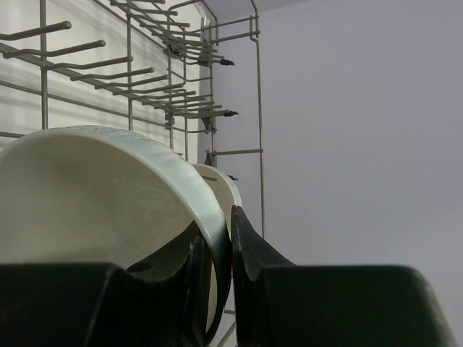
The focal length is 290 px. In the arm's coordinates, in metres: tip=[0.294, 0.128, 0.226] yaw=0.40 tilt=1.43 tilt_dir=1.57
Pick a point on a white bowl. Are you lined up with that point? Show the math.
White bowl: at (90, 193)
Spot straight below the gripper: (162, 216)
Gap right in the picture ≈ -0.020 m
Gap up in the picture ≈ 0.013 m
Picture right, in the arm's axes = (cos(yaw), sin(yaw)) = (cos(0.40), sin(0.40)) = (0.921, 0.389)
Picture up, in the arm's axes = (-sin(yaw), cos(yaw)) = (-0.389, 0.921)
Move = gap right × picture right + gap up × picture up = -0.020 × (0.921, 0.389) + 0.013 × (-0.389, 0.921) = (-0.023, 0.004) m
Target = tip + move = (0.294, 0.128) + (-0.023, 0.004) = (0.271, 0.132) m
Distance to move = √((-0.023)² + 0.004²) = 0.023 m
Lined up (within 0.02 m)? 0.023 ≥ 0.02, so no
